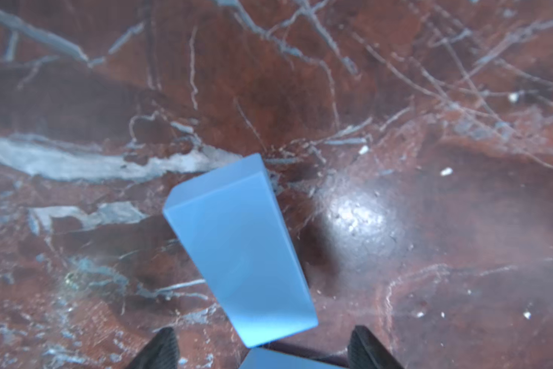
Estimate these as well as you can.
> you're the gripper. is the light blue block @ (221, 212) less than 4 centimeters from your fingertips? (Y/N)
N
